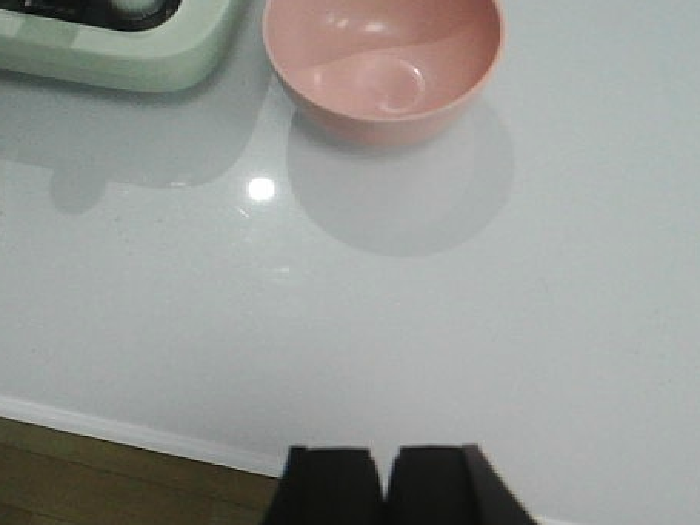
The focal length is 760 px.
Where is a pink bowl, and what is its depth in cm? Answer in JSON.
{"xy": [383, 36], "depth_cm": 46.3}
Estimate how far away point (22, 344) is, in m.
0.40
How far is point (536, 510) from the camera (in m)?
0.37
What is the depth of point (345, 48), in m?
0.46
